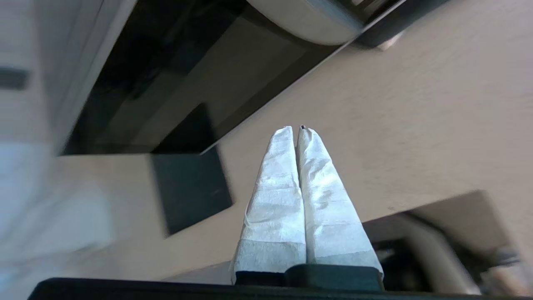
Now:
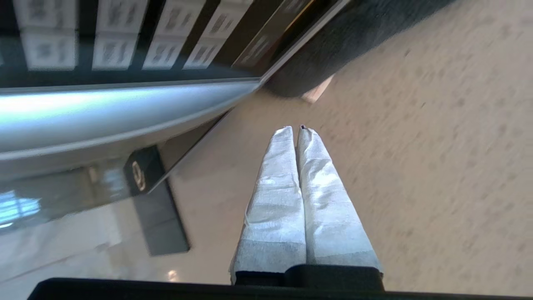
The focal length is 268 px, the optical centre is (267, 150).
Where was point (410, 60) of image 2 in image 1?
[447, 14]
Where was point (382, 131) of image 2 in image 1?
[430, 53]
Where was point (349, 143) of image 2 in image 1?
[408, 64]
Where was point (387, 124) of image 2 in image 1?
[434, 48]
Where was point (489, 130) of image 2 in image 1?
[488, 40]
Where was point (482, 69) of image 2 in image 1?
[484, 13]
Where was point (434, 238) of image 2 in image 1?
[462, 105]
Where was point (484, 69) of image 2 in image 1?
[484, 12]
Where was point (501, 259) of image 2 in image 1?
[498, 103]
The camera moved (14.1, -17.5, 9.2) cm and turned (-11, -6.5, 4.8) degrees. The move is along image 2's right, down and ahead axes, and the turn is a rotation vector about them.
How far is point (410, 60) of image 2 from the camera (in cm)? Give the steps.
Same point in image 1: (447, 14)
Lens distortion: small
With the camera's turn undone = (447, 14) rotated by (11, 6.5, -4.8) degrees = (509, -98)
Parallax in y = -98 - 60 = -158 px
Pixels from centre = -98 - 150 = -248 px
Depth = (focal length * move down - pixels from centre * move ahead) / parallax = (268 * (-17.5) - (-248) * 9.2) / (-158) = (-4690 - (-2281.6)) / (-158) = -2408.4 / (-158) = 15.2 cm
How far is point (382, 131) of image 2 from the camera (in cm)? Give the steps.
Same point in image 1: (430, 53)
Lens distortion: small
With the camera's turn undone = (430, 53) rotated by (11, 6.5, -4.8) degrees = (483, -40)
Parallax in y = -40 - 131 = -171 px
Pixels from centre = -40 - 150 = -190 px
Depth = (focal length * move down - pixels from centre * move ahead) / parallax = (268 * (-17.5) - (-190) * 9.2) / (-171) = (-4690 - (-1748)) / (-171) = -2942 / (-171) = 17.2 cm
